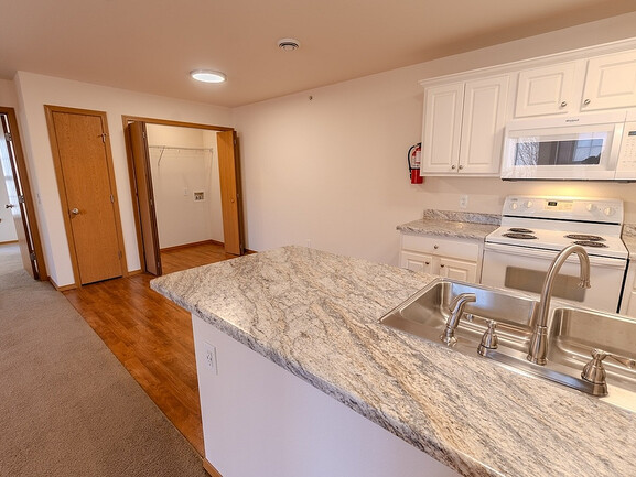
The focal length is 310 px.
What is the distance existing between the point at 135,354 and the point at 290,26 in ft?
9.11

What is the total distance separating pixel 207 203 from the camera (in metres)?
6.13

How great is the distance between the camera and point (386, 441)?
0.76 meters

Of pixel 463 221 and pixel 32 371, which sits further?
pixel 463 221

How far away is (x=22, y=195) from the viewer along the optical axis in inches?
149

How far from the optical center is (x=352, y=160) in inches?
144

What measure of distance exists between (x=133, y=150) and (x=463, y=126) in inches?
153

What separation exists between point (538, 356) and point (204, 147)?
6.05 meters

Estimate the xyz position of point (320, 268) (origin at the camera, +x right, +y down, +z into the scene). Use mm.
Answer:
(12, 148, 1543)

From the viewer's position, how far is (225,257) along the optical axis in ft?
17.2

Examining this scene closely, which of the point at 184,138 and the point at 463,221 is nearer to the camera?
the point at 463,221

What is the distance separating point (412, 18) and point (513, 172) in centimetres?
133

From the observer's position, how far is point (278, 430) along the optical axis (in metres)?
1.06

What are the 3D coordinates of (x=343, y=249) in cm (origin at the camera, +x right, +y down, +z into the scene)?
(32, 14, 393)

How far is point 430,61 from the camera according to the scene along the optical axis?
291 cm

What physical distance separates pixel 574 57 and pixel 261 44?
2.27 metres

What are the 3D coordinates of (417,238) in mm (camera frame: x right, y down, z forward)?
(868, 0, 2694)

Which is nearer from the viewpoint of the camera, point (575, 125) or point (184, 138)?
point (575, 125)

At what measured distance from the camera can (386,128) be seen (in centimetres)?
330

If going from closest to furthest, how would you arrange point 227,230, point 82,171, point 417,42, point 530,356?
point 530,356 → point 417,42 → point 82,171 → point 227,230

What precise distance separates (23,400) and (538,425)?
109 inches

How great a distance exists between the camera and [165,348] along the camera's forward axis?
255cm

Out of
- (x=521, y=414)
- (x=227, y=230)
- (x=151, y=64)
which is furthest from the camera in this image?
(x=227, y=230)
